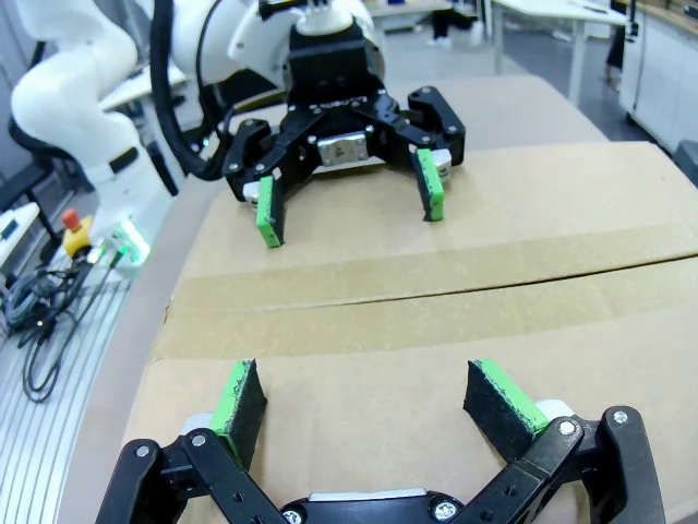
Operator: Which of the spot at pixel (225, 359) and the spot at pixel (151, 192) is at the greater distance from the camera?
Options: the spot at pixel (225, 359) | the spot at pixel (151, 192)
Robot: the spot at pixel (151, 192)
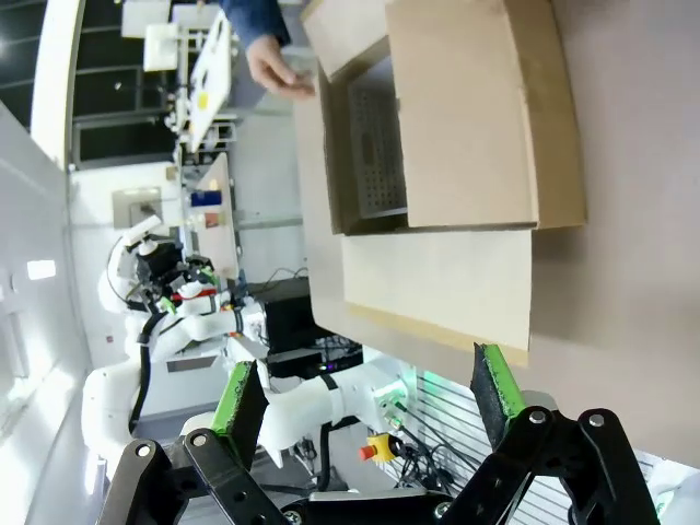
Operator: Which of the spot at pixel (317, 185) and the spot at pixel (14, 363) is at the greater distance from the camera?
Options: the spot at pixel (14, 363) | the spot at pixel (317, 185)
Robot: the spot at pixel (14, 363)
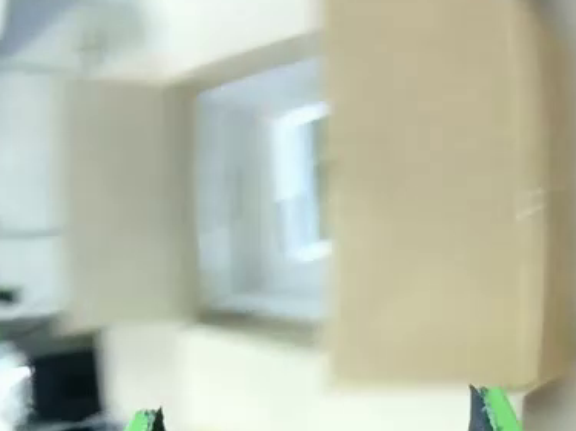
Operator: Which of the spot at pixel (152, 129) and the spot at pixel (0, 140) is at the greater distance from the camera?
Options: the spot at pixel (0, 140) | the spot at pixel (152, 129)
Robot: the spot at pixel (0, 140)
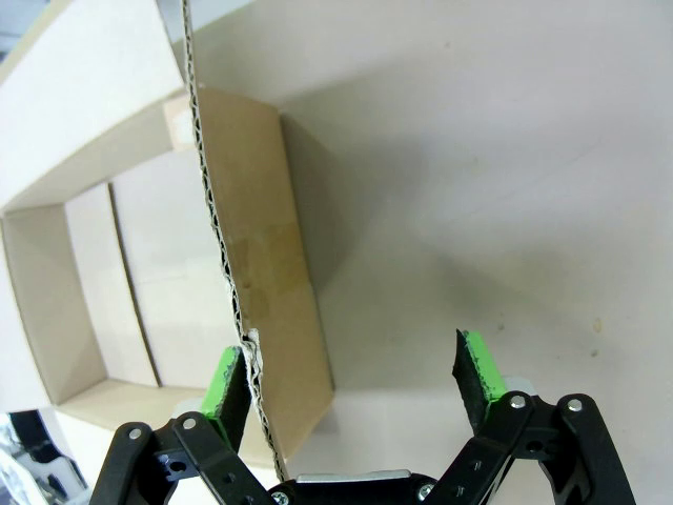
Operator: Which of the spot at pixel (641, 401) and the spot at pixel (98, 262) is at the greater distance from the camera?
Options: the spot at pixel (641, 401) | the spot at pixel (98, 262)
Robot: the spot at pixel (98, 262)
